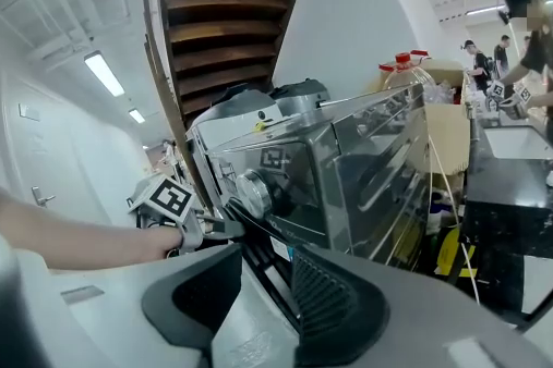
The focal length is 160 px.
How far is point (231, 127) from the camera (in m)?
0.83
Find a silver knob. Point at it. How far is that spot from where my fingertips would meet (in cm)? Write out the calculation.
Where the fingertips would meet: at (256, 244), depth ≈ 10.7 cm
Silver knob: at (253, 192), depth ≈ 18.9 cm
Forward = object depth − fingertip depth = 18.9 − 10.7 = 8.2 cm
Right of the fingertips ≈ -0.9 cm
Down from the fingertips ≈ -2.4 cm
Total distance = √(forward² + right² + down²) = √(8.2² + (-0.9)² + (-2.4)²) = 8.6 cm
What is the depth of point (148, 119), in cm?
391.1
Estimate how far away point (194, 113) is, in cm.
180.4
